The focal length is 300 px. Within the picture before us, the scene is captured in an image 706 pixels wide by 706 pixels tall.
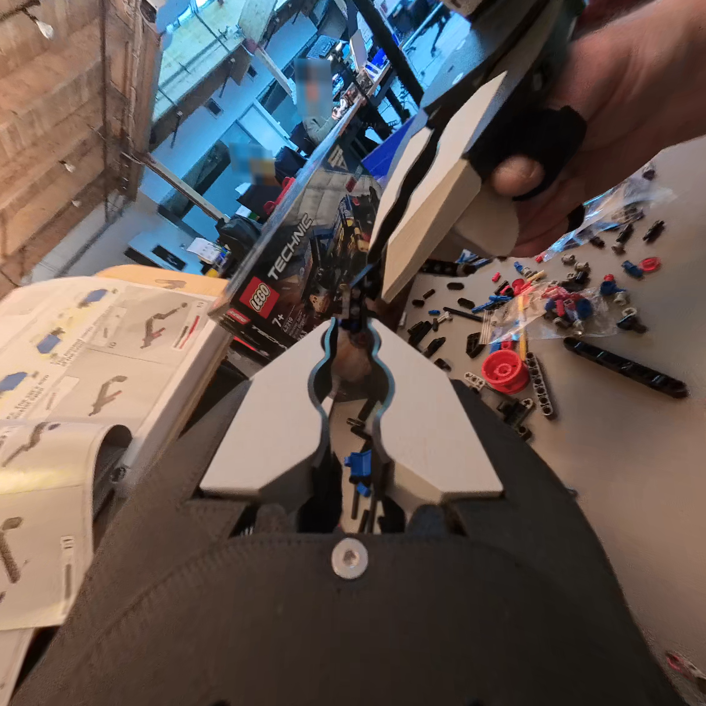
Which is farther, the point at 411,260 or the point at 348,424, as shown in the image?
the point at 348,424

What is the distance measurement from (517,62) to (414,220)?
68mm

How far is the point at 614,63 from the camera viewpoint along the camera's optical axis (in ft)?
0.423

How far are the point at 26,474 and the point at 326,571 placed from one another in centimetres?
31.3

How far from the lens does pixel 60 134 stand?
4235 mm

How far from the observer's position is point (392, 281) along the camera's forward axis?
5.45 inches

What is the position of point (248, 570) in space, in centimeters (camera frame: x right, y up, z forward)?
(-1.7, -3.5, 4.8)

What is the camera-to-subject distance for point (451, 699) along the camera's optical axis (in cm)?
3.6

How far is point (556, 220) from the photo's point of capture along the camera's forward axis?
174 millimetres

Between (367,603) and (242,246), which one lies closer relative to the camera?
(367,603)

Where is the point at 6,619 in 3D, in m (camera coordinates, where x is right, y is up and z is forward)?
(-0.245, -0.188, 0.209)

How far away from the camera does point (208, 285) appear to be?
16.14 inches

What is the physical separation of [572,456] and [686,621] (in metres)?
0.078

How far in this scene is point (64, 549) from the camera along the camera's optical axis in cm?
21.7

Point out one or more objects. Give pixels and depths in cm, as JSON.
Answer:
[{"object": "beam", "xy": [357, 302], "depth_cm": 14.2}, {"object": "red wheel hub", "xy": [504, 371], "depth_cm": 23.8}]

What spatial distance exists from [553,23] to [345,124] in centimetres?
269.1

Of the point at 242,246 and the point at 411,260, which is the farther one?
the point at 242,246

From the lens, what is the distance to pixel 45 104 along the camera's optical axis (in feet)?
12.220
